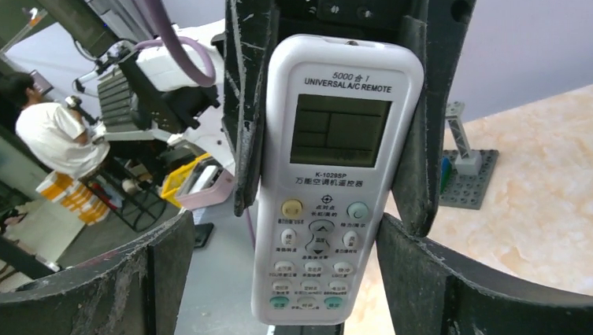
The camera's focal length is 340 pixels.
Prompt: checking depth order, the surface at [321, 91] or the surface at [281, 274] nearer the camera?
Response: the surface at [321, 91]

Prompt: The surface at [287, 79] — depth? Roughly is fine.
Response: 102 mm

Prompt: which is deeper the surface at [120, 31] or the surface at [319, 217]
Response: the surface at [120, 31]

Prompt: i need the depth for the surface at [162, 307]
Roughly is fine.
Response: 109 mm

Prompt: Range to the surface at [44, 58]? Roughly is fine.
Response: 3025 mm

